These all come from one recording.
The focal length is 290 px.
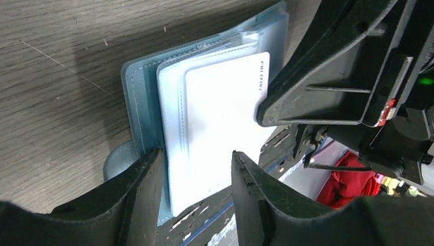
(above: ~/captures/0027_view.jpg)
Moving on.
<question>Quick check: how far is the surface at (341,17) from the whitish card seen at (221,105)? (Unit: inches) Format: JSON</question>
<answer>{"answer_in": 3.9}</answer>
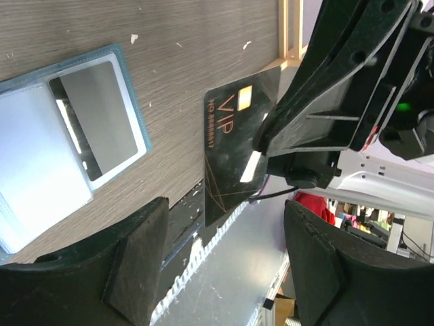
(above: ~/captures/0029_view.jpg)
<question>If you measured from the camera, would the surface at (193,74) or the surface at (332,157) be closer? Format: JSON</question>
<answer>{"answer": "surface at (193,74)"}</answer>
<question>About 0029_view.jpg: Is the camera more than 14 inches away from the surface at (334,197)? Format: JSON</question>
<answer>{"answer": true}</answer>
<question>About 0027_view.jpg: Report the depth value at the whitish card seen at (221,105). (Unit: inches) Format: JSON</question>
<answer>{"answer_in": 6.2}</answer>
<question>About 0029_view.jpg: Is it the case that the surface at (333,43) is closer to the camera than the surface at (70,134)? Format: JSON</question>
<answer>{"answer": true}</answer>
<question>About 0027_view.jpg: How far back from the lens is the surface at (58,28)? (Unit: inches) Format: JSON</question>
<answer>{"answer_in": 4.4}</answer>
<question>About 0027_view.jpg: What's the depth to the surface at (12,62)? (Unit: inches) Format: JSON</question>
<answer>{"answer_in": 4.1}</answer>
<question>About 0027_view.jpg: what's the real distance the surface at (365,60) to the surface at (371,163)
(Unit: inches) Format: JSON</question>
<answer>{"answer_in": 10.5}</answer>
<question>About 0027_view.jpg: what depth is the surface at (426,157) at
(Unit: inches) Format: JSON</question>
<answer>{"answer_in": 14.2}</answer>
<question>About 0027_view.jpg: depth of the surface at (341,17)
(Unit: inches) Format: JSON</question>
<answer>{"answer_in": 7.2}</answer>
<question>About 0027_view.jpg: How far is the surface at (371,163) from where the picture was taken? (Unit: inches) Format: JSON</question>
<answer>{"answer_in": 16.1}</answer>
